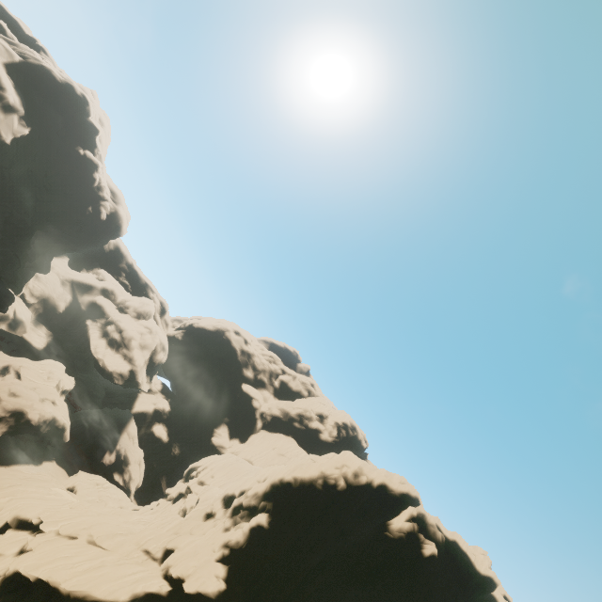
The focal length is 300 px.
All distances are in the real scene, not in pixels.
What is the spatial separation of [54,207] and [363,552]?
7015 centimetres

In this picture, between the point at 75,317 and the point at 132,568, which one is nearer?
the point at 132,568

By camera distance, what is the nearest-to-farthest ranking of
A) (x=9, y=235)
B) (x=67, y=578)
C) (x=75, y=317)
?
1. (x=67, y=578)
2. (x=9, y=235)
3. (x=75, y=317)

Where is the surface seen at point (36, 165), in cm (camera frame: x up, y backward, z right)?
(2307, -5109, -4495)

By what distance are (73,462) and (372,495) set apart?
59378 mm

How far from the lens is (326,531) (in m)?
29.3

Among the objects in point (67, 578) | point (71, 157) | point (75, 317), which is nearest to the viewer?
point (67, 578)

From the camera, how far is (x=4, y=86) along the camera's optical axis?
134 ft

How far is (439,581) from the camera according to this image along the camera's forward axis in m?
27.4

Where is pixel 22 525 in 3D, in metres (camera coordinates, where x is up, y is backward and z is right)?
(-21.89, -29.38, -27.22)

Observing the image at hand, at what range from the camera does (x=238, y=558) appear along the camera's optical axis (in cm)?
2767

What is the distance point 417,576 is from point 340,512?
7.82 m

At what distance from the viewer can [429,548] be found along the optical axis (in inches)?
1069

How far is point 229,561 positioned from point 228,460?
25.9m

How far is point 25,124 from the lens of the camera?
150 feet

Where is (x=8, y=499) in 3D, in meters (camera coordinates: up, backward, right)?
(-22.53, -34.09, -33.08)

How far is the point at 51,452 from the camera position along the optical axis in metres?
53.2

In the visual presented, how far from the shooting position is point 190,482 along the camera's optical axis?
154ft

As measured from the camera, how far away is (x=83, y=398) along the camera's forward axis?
78500mm

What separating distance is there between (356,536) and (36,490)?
129ft

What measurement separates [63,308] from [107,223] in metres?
27.8

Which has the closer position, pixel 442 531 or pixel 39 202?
pixel 442 531

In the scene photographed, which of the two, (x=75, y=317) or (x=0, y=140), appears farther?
(x=75, y=317)
